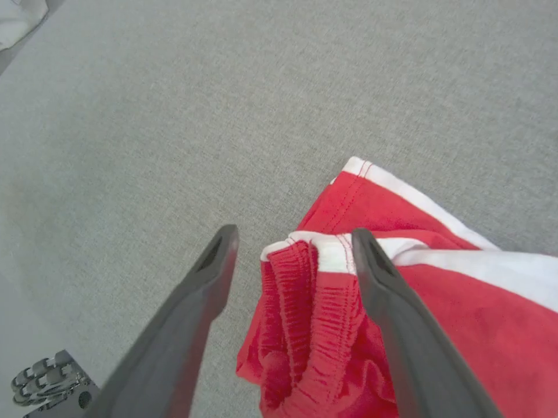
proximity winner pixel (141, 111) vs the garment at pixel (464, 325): the garment at pixel (464, 325)
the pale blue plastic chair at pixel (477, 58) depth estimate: not in this picture
